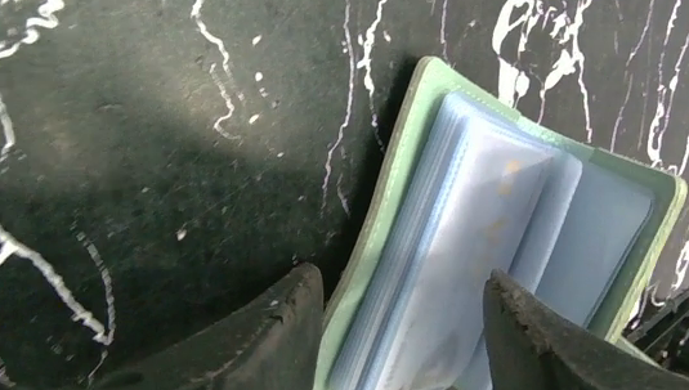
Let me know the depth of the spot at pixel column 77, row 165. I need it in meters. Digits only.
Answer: 0.11
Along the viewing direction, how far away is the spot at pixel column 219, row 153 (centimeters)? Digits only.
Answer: 12
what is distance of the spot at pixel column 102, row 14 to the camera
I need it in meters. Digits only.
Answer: 0.10
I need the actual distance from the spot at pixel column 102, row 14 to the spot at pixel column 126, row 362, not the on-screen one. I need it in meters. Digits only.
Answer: 0.07
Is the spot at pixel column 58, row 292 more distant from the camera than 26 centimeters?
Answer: no
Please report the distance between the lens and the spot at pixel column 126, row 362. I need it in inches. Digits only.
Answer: 5
